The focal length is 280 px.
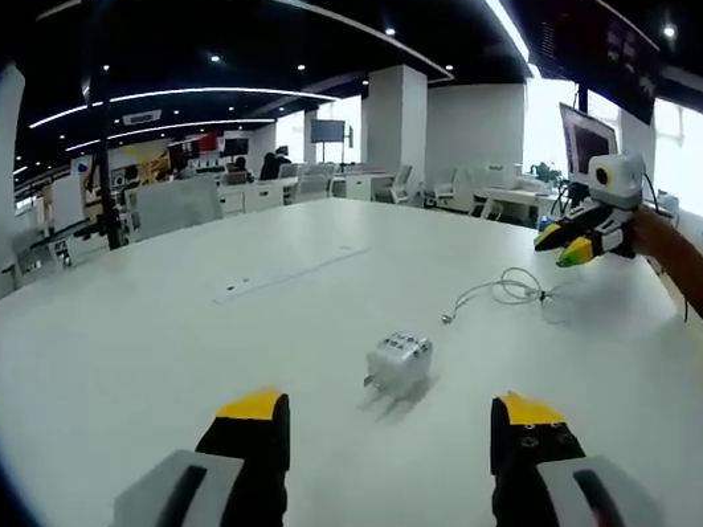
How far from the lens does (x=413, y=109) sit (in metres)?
3.908

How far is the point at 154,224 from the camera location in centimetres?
111.6

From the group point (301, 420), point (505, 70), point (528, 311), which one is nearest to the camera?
point (301, 420)

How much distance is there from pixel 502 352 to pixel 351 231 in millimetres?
486

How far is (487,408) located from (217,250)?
56.8 cm

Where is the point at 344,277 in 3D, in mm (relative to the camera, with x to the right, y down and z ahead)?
(-10, 20, 408)

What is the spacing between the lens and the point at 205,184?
1297 mm

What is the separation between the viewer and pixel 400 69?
3563mm

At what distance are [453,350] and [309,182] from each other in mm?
2708

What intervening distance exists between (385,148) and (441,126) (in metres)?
1.297

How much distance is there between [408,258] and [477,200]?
7.343 ft

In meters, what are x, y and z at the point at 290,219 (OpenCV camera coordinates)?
(-0.187, -0.134, 0.833)

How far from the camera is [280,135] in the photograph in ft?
18.958

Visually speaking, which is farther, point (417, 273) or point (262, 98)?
point (262, 98)

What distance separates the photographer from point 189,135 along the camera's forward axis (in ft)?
17.379

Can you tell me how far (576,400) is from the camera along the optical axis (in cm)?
14.9

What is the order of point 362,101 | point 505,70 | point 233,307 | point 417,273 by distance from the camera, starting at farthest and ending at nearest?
1. point 362,101
2. point 505,70
3. point 417,273
4. point 233,307

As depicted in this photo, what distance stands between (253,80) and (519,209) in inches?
194.18

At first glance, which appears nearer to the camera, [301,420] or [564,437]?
[564,437]

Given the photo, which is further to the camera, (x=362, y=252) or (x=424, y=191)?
(x=424, y=191)

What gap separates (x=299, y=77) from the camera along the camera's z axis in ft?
14.329

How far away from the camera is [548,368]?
7.54 inches

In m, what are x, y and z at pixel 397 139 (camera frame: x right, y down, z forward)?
(0.679, -1.909, 3.970)
